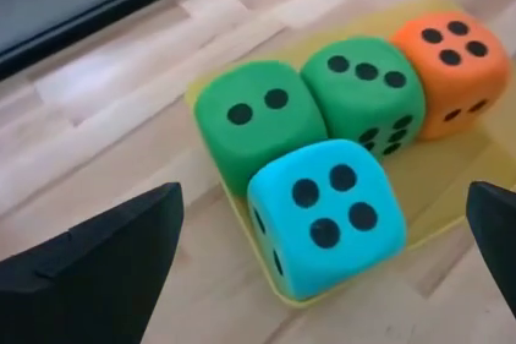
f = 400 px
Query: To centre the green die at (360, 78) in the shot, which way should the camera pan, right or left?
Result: Right.
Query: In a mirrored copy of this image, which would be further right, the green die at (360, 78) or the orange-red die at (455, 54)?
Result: The green die.
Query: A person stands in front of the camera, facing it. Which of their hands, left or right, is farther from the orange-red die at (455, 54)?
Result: Right.
